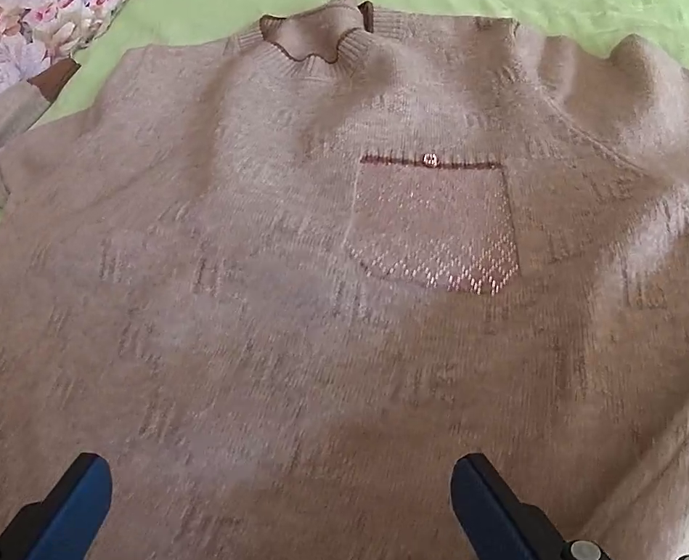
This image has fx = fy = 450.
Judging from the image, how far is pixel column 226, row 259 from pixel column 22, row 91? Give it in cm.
46.6 cm
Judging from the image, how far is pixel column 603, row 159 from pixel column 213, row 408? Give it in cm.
24.4 cm
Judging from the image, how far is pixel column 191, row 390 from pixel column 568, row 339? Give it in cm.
15.7 cm
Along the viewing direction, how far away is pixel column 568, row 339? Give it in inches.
6.4 in
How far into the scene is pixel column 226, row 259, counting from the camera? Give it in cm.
21.3 cm
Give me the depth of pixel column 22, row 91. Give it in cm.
42.4 cm
